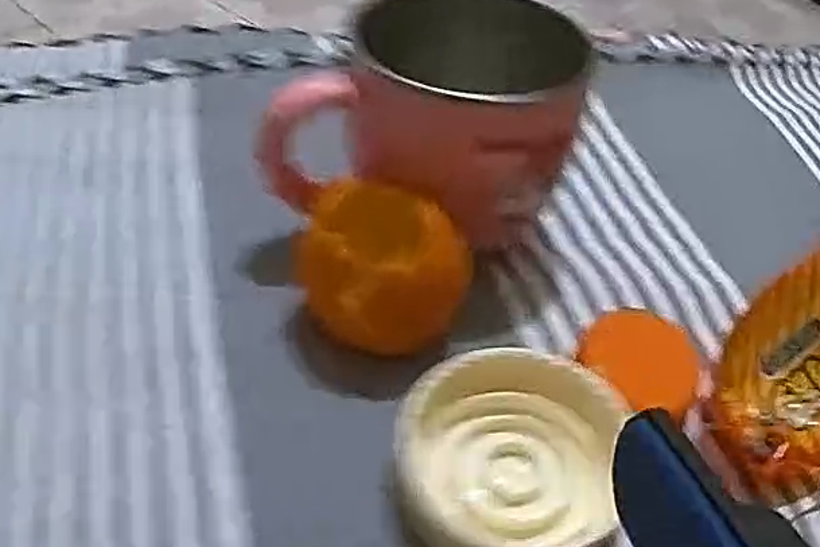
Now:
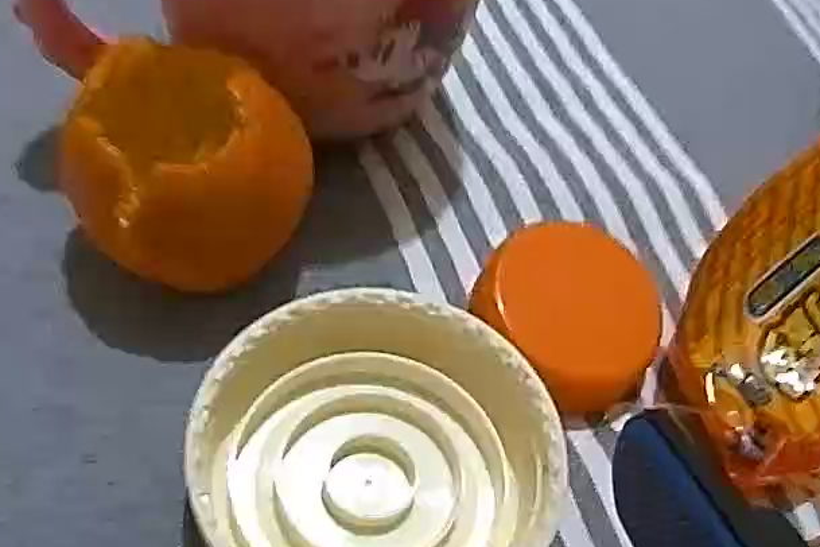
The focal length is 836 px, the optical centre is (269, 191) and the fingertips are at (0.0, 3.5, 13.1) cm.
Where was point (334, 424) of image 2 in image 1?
[488, 437]
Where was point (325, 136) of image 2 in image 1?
[479, 250]
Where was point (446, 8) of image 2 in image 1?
[557, 165]
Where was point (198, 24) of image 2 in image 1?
[388, 171]
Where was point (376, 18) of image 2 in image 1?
[513, 170]
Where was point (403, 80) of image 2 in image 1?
[524, 212]
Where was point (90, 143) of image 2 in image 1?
[330, 249]
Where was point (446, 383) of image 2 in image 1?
[562, 411]
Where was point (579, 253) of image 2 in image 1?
[642, 330]
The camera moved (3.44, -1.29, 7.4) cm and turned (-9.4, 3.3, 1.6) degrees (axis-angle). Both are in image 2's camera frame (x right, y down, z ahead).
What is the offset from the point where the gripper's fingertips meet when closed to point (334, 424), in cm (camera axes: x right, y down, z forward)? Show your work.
Same point in image 1: (488, 437)
Lens distortion: too large to triangulate
Depth by eye ~ 13.7 cm
Right of the camera = (x - centre x) * depth / focal length = (334 - 269) * 13.7 / 836 = 1.1 cm
Down from the camera = (y - centre y) * depth / focal length = (424 - 191) * 13.7 / 836 = 3.8 cm
Offset = (right, down, depth) - fingertips = (1.1, 3.8, 13.7) - (0.0, 3.5, 13.1) = (1.1, 0.3, 0.6) cm
Between the fingers? yes
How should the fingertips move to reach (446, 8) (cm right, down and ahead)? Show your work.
Same point in image 1: (557, 165)
Lens distortion: too large to triangulate
Depth by eye ~ 16.3 cm
Right of the camera ~ 3.6 cm
Down from the camera ~ -3.7 cm
Offset = (right, down, depth) - fingertips = (3.6, -3.7, 16.3) - (0.0, 3.5, 13.1) = (3.6, -7.2, 3.2) cm
Between the fingers? no
